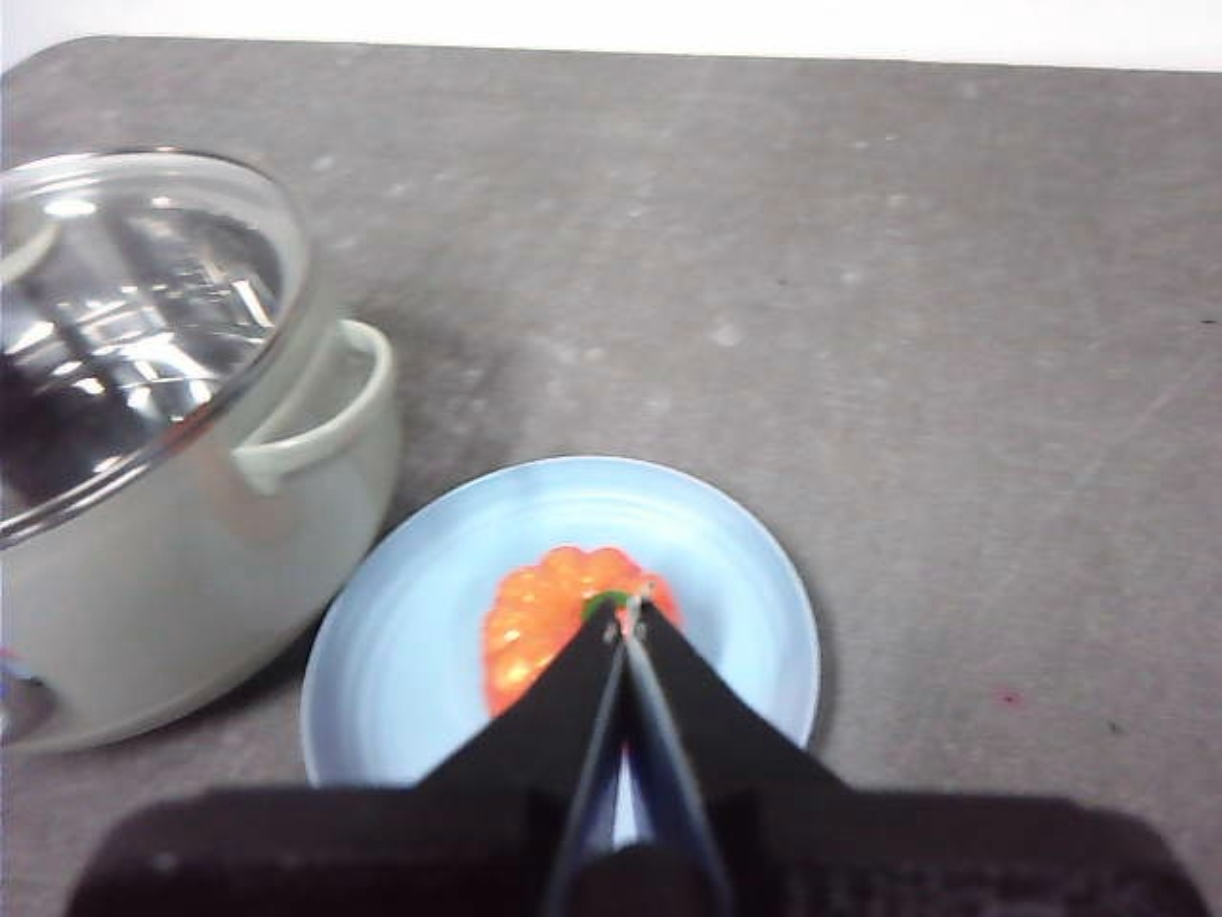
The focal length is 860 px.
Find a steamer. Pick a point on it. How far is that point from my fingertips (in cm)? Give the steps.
Where the fingertips would meet: pixel (625, 622), depth: about 13.4 cm
Steamer: pixel (172, 478), depth: about 27.9 cm
Forward = object depth - fingertip depth = 27.9 - 13.4 = 14.5 cm
Right of the fingertips: about -14.6 cm
Down from the fingertips: about -1.9 cm
Distance = sqrt(forward^2 + right^2 + down^2) = sqrt(14.5^2 + (-14.6)^2 + (-1.9)^2) = 20.7 cm
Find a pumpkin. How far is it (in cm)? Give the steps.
Pixel: (545, 631)
Opposite edges: (482, 654), (647, 570)
Apparent span = sqrt((647 - 482)^2 + (654 - 570)^2) = 185 px
Physical span: about 6.8 cm
Depth = focal length * physical span / apparent span = 860 * 6.8 / 185 = 31.6 cm
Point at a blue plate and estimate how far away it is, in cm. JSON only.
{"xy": [421, 660], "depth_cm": 36.7}
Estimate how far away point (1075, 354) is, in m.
0.450
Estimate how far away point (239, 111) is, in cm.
73.1
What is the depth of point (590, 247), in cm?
55.5
